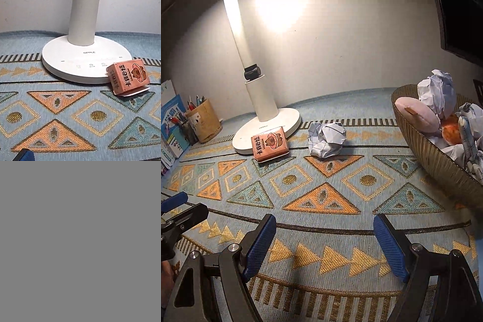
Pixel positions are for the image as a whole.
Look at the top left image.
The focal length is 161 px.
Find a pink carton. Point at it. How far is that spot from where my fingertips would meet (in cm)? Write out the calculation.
Where the fingertips would meet: at (98, 145), depth ~ 13.1 cm
Pink carton: at (128, 78), depth ~ 21.1 cm
Ahead = object depth - fingertip depth = 21.1 - 13.1 = 8.0 cm
Right of the fingertips ~ 4.0 cm
Down from the fingertips ~ -6.9 cm
Total distance = sqrt(ahead**2 + right**2 + down**2) = sqrt(8.0**2 + 4.0**2 + (-6.9)**2) = 11.3 cm
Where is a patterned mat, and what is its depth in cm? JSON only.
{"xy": [74, 118], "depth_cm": 18.2}
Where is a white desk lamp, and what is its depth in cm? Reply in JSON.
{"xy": [86, 55], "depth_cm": 25.7}
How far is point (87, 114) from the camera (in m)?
0.189
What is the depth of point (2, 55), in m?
0.260
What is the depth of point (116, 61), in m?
0.257
